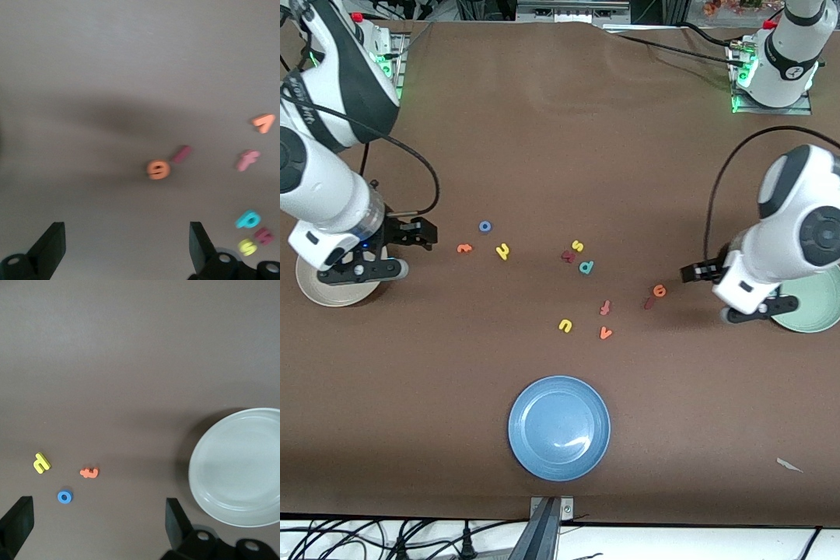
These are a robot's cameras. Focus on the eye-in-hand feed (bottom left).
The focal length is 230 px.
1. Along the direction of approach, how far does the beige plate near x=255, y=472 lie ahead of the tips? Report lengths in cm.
19.4 cm.
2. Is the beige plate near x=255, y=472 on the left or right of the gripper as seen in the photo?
Right.
